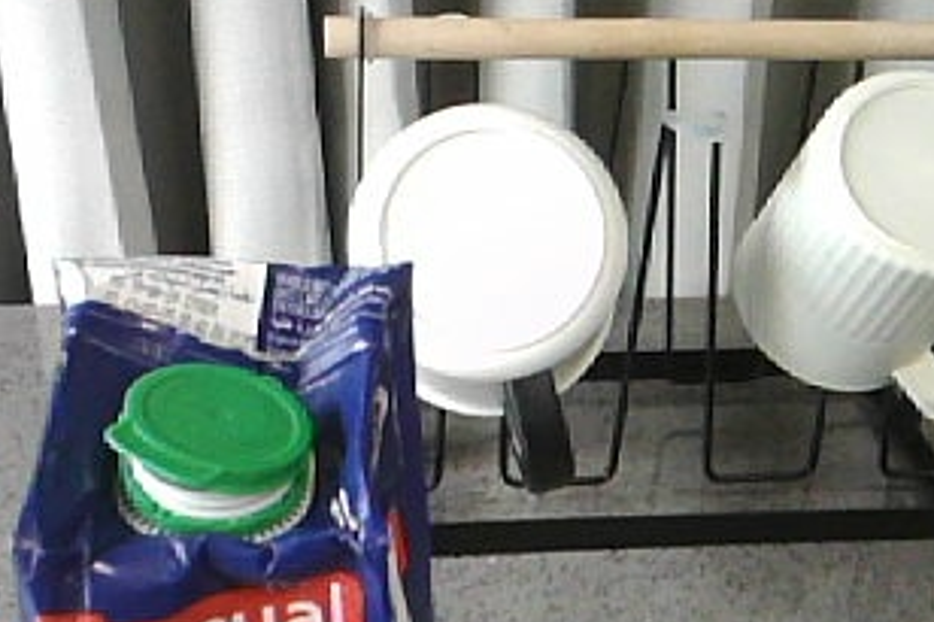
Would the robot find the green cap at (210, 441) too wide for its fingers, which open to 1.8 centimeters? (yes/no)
Yes.

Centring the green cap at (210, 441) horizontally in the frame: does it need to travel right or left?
Right.

